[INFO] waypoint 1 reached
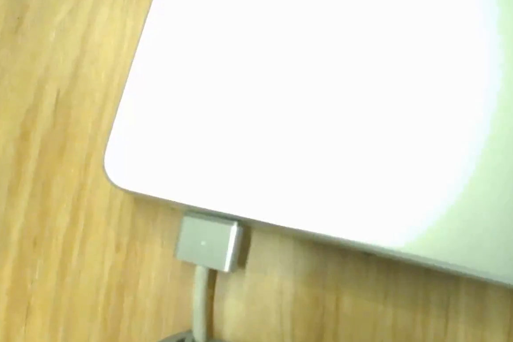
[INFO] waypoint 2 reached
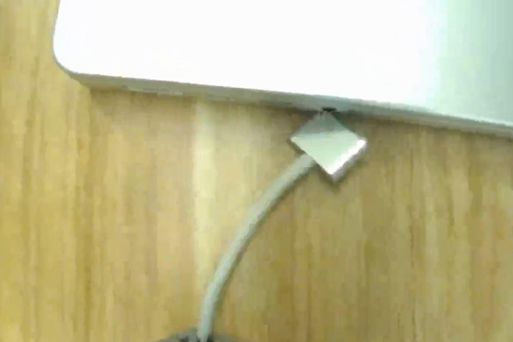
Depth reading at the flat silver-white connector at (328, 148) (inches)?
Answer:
4.3 in
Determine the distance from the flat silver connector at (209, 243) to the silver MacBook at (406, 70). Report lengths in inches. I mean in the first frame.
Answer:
2.6 in
